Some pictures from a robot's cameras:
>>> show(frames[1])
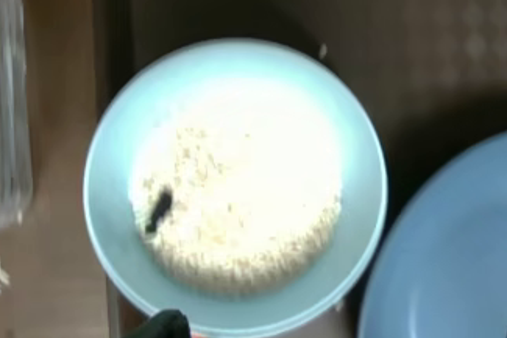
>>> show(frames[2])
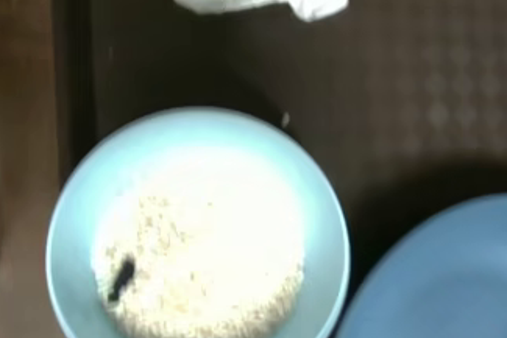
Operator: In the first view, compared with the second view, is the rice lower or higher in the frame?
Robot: higher
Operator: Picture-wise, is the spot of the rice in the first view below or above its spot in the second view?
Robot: above
